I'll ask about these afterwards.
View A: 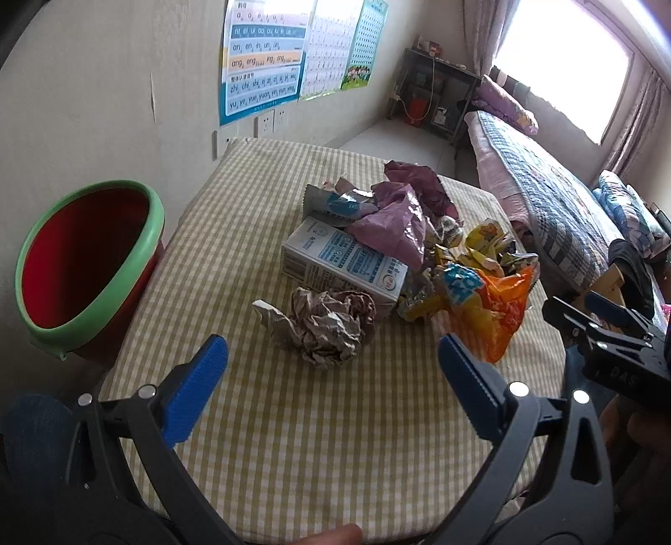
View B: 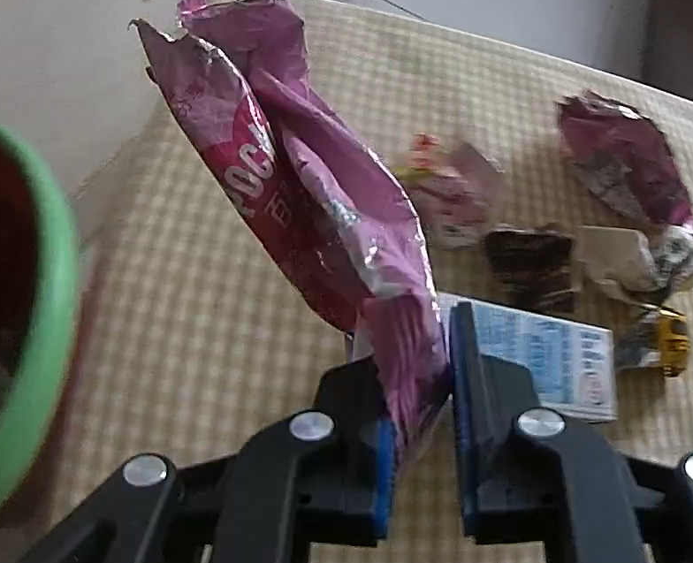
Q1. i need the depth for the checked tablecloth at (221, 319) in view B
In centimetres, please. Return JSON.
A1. {"result_cm": 26.0}

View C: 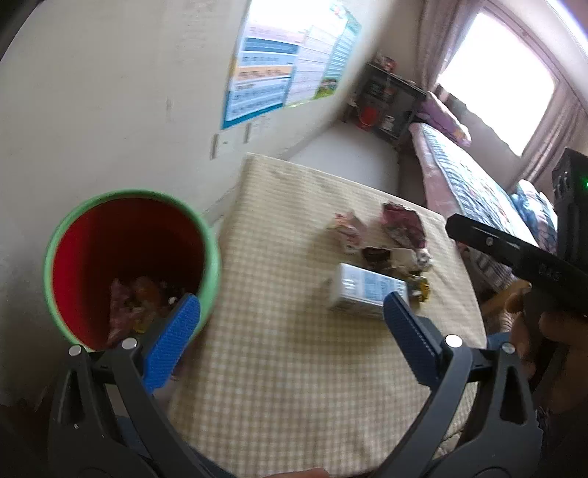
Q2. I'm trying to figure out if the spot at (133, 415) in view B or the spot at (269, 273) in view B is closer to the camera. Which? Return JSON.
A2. {"result": "spot at (133, 415) in view B"}

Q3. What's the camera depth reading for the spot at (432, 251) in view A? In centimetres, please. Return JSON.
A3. {"result_cm": 25.4}

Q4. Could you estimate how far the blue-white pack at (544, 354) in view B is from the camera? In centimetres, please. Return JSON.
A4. {"result_cm": 24.0}

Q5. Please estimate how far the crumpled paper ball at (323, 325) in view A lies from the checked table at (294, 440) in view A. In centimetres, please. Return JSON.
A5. {"result_cm": 9.3}

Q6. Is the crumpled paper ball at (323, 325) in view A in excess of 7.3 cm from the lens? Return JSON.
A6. {"result": true}

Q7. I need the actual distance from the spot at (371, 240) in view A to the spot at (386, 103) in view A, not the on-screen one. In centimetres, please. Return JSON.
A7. {"result_cm": 216.7}

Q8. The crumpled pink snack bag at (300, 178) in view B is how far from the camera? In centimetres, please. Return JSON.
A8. {"result_cm": 13.1}

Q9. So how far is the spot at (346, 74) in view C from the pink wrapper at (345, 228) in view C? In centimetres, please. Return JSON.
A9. {"result_cm": 160.9}

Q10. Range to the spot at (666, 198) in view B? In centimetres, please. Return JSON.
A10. {"result_cm": 29.9}

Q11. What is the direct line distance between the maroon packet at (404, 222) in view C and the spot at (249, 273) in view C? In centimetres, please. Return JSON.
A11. {"result_cm": 28.5}

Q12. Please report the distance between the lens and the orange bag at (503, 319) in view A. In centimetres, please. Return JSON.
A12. {"result_cm": 20.5}

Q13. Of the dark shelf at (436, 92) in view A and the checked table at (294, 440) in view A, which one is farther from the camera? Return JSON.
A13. {"result": "dark shelf"}

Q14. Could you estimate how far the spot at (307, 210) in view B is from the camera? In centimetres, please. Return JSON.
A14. {"result_cm": 13.2}

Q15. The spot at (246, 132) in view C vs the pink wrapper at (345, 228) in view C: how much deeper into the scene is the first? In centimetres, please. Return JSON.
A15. {"result_cm": 40.2}

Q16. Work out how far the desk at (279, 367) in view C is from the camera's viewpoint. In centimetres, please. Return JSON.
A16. {"result_cm": 21.2}

